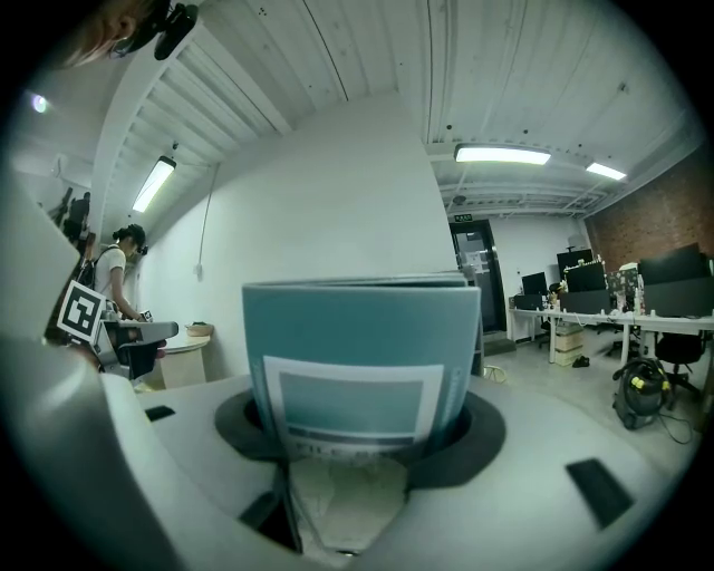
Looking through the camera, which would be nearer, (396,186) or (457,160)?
(396,186)

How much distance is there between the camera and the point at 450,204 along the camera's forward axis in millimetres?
2401

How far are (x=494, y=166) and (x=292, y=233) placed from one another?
2.769m

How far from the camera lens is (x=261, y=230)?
3.293ft

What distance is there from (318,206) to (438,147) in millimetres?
1621

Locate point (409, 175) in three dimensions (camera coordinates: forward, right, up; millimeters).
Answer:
(795, 289, 584)

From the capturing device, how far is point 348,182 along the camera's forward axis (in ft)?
2.881

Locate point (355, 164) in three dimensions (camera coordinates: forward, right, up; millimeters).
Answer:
(881, -7, 712)

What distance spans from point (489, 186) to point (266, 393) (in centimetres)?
324.3

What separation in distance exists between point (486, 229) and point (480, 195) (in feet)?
2.919

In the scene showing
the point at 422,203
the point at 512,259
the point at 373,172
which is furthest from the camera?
the point at 512,259

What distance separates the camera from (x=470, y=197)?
8.300 feet

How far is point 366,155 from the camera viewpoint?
2.854ft

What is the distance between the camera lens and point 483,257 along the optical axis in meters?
2.948

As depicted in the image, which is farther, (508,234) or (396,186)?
(508,234)

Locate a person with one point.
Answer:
(117, 267)

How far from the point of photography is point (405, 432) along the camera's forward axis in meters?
0.053

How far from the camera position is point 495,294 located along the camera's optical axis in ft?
9.272

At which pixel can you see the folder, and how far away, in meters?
(359, 355), 0.053 meters
